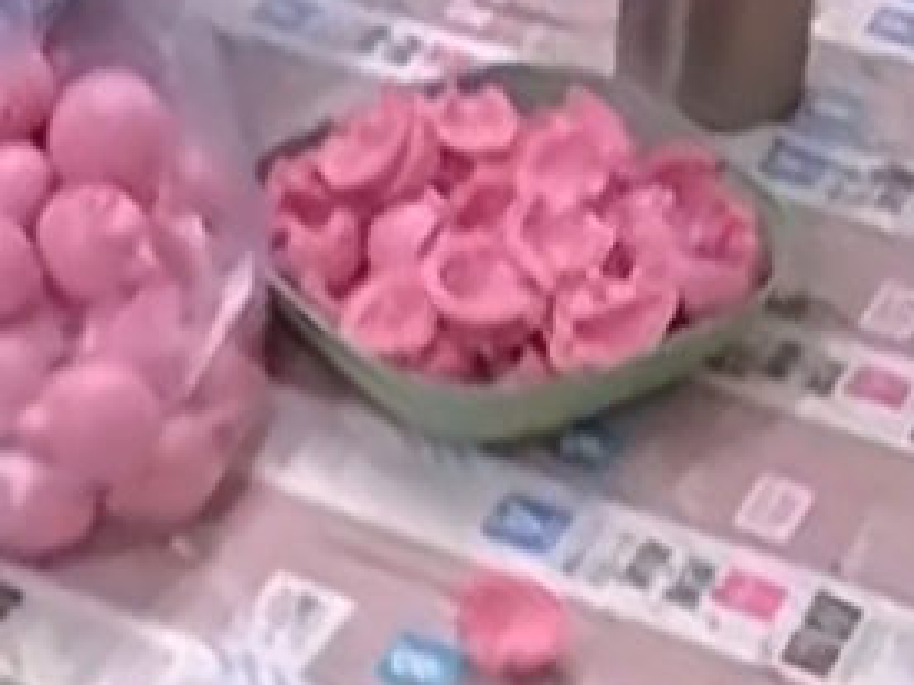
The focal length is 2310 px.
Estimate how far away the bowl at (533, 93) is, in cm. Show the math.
Edges: (276, 258), (775, 258)
Physical span ≈ 14.4 cm
Apparent span = 775 - 276 = 499 px
Distance from the camera = focal length * physical span / apparent span = 2310 * 14.4 / 499 = 66.7 cm
